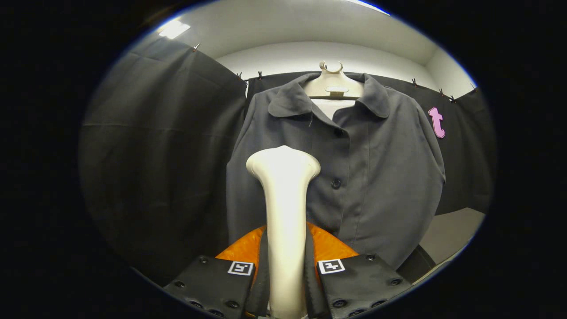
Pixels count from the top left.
Q1. Where in the image do you see the dark grey buttoned shirt, and how far from the camera (in cm)? (Use "n/a" if it's out of view.)
A1. (376, 177), 22.0 cm

Q2. What's the range from the camera to the spot at (212, 248) in cm?
A2. 69.8 cm

